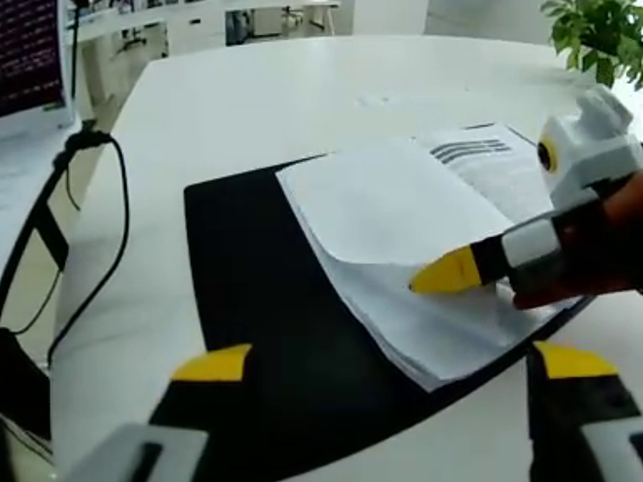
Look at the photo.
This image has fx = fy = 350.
more distant of point (x=431, y=74) / point (x=498, y=336): point (x=431, y=74)
more distant of point (x=156, y=75) / point (x=435, y=254): point (x=156, y=75)
more distant of point (x=196, y=64) / point (x=154, y=252): point (x=196, y=64)
